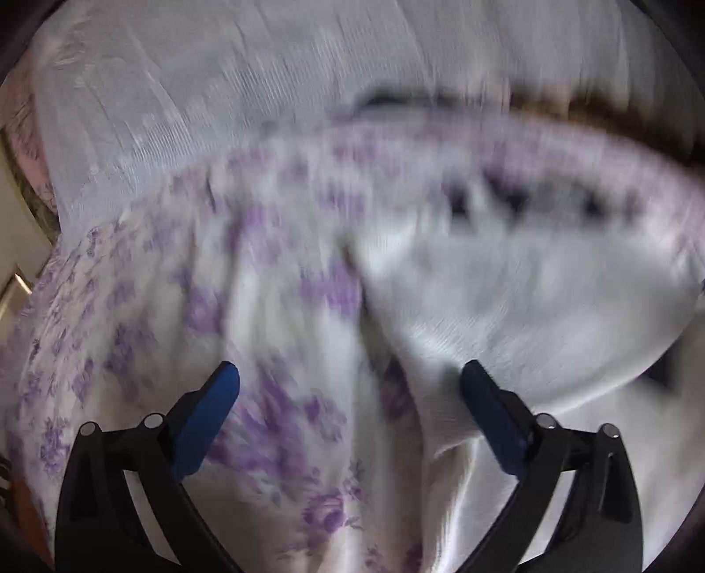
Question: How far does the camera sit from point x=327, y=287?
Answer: 156 millimetres.

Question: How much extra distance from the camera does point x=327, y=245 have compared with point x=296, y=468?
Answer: 92 millimetres.

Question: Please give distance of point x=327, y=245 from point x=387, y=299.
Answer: 65 millimetres.

